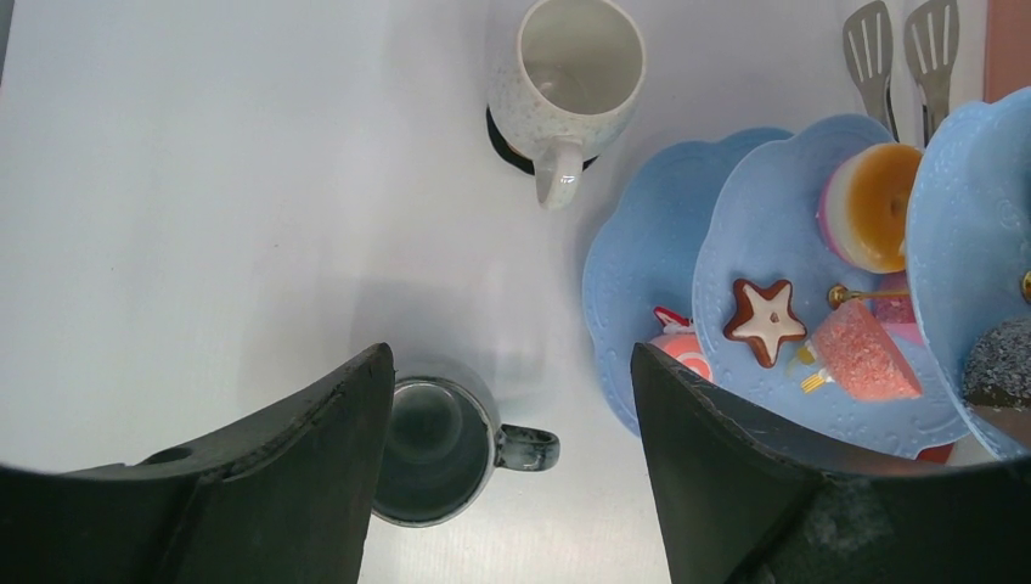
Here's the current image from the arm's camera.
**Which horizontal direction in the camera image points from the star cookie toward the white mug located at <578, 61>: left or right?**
Left.

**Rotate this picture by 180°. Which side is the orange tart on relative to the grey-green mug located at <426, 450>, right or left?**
Left.

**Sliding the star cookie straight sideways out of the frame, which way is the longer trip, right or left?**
Left.

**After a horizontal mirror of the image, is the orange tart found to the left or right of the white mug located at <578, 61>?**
Left.

